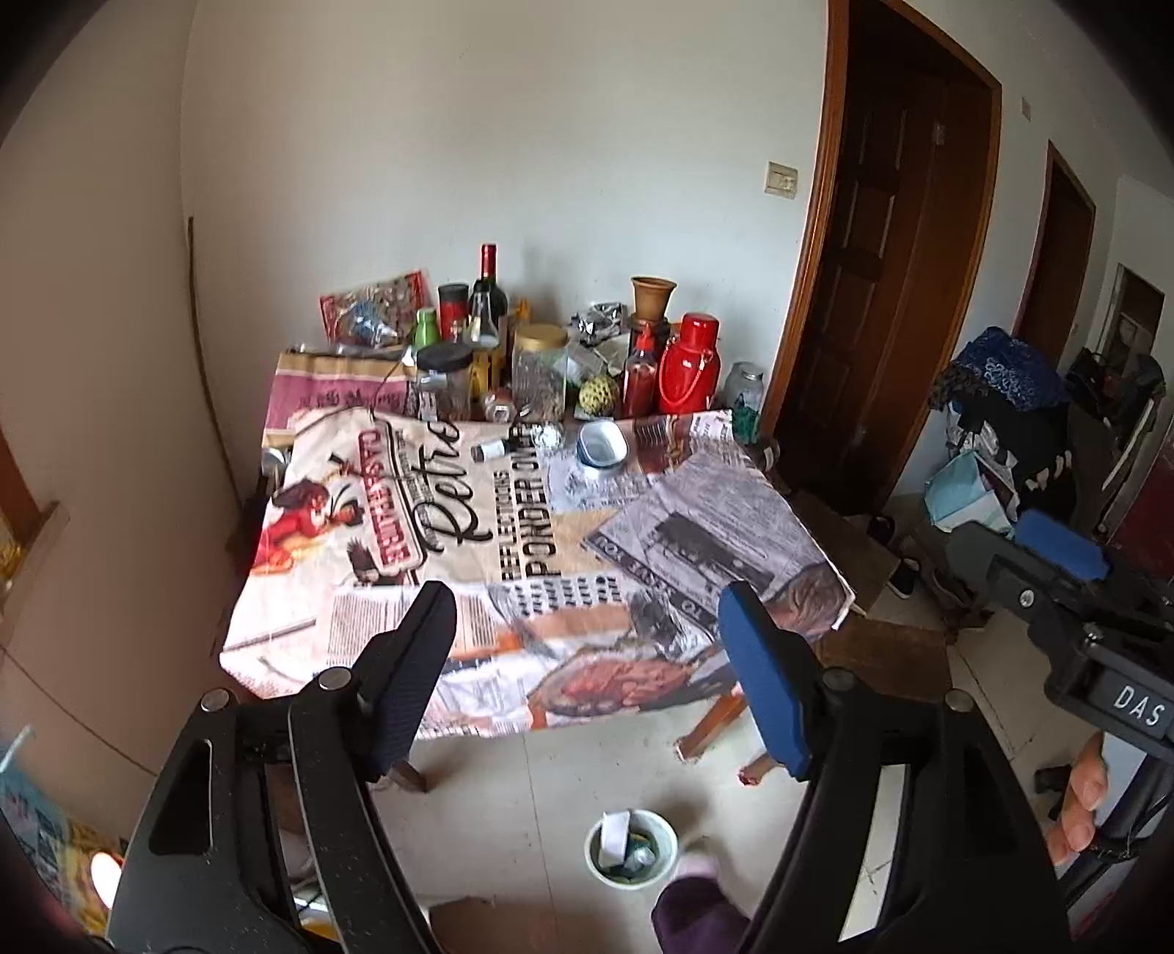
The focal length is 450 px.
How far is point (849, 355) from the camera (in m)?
1.736
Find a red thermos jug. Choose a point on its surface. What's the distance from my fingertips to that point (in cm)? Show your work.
Where the fingertips would meet: at (587, 590), depth ~ 13.1 cm
Red thermos jug: at (690, 365), depth ~ 74.5 cm
Ahead = object depth - fingertip depth = 74.5 - 13.1 = 61.4 cm
Right of the fingertips ~ 17.6 cm
Down from the fingertips ~ -21.7 cm
Distance = sqrt(ahead**2 + right**2 + down**2) = sqrt(61.4**2 + 17.6**2 + (-21.7)**2) = 67.5 cm
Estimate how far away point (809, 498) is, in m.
1.118
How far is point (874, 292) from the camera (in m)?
1.516
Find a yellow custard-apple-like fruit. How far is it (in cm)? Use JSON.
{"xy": [601, 392], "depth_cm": 79.0}
